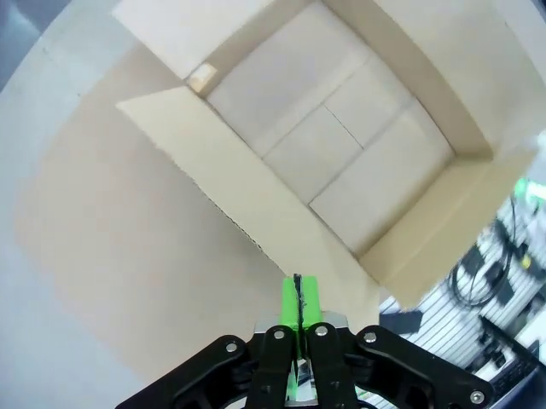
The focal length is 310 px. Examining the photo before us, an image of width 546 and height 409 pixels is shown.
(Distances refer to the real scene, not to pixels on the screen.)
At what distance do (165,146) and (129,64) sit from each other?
0.942 ft

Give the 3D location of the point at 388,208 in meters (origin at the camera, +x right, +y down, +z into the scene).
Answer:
(0.187, 0.001, 0.469)

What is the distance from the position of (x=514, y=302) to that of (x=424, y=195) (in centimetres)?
60.3

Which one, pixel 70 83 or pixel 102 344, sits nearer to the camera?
pixel 70 83

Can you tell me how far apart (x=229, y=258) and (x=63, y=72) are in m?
0.435

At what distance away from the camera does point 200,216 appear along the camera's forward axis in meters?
0.464

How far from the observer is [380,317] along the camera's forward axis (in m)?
0.655

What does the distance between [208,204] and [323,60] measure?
0.918 feet

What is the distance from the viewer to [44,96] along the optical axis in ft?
1.370

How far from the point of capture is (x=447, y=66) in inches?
12.64

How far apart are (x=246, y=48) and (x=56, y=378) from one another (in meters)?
0.797

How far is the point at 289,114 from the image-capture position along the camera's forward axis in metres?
0.441

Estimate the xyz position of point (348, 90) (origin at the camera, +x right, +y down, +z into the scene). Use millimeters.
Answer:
(118, -178, 437)

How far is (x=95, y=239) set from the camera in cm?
46.5

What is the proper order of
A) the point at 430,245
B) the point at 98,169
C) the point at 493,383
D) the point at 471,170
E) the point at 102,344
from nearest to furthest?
the point at 430,245 → the point at 471,170 → the point at 98,169 → the point at 102,344 → the point at 493,383

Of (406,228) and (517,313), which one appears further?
(517,313)

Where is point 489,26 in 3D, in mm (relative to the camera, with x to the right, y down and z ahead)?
(253, -210, 248)

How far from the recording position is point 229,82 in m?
0.429

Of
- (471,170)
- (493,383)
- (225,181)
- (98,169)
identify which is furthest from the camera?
(493,383)

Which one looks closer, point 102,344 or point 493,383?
point 102,344

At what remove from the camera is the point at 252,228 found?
0.263m

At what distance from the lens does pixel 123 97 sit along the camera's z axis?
0.426m

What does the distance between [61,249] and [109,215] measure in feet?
0.428
